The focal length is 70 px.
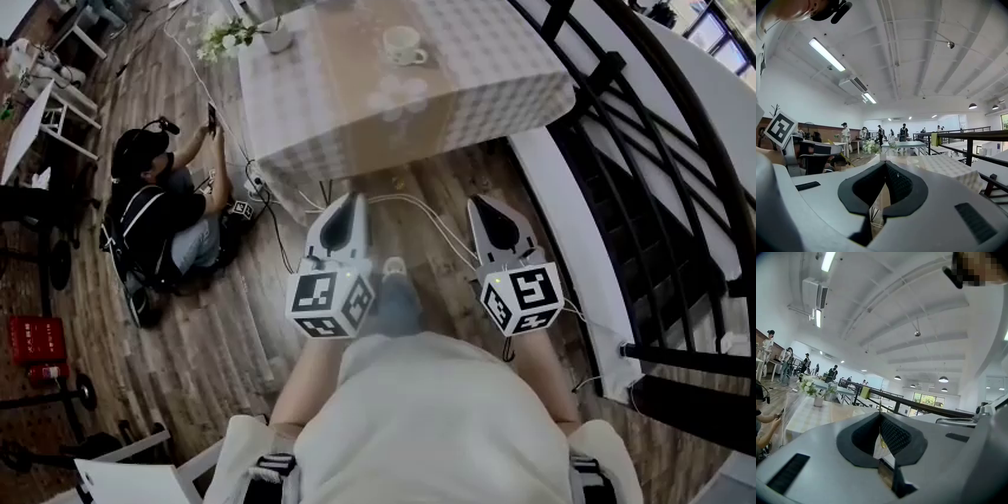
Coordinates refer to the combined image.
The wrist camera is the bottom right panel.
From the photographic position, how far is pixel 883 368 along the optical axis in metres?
5.12

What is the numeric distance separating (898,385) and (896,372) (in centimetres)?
101.2

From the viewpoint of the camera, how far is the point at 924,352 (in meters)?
3.25

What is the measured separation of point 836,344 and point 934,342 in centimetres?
460.5

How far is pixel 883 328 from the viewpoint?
2.64 m

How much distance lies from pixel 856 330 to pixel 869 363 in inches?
81.86

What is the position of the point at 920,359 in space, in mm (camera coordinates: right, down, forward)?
(2119, -1018, 3816)

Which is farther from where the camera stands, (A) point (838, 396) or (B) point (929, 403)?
(B) point (929, 403)

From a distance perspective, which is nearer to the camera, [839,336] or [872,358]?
[839,336]

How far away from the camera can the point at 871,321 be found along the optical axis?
2344 millimetres

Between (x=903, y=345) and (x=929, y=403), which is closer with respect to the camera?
(x=903, y=345)

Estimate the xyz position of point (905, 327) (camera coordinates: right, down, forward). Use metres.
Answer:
(0.846, -1.803, 2.271)

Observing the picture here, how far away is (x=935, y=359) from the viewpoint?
324.8cm

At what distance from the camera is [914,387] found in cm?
535.1

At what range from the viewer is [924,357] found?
3616 mm

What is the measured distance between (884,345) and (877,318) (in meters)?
1.58

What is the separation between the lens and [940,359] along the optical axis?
3.08 meters
